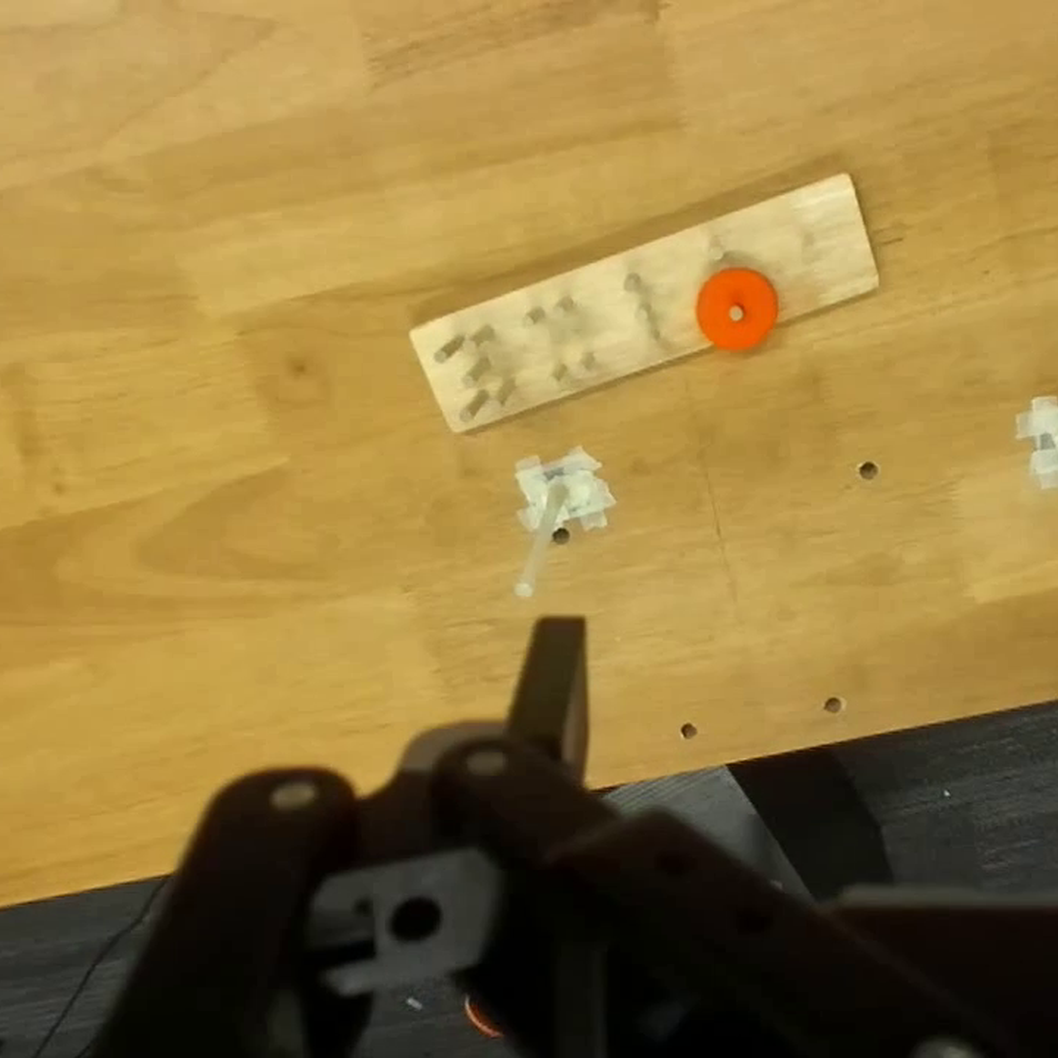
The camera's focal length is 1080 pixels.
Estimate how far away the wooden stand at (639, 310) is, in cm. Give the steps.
Physical size: about 21.6 cm
Edge pixels: (429, 386), (866, 229)
Apparent size = sqrt((866 - 429)^2 + (386 - 229)^2) = 464 px
Distance from the camera = focal length * physical size / apparent size = 1080 * 21.6 / 464 = 50.3 cm
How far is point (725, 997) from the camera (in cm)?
7.8
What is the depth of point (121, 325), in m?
0.52
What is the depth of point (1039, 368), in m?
0.53
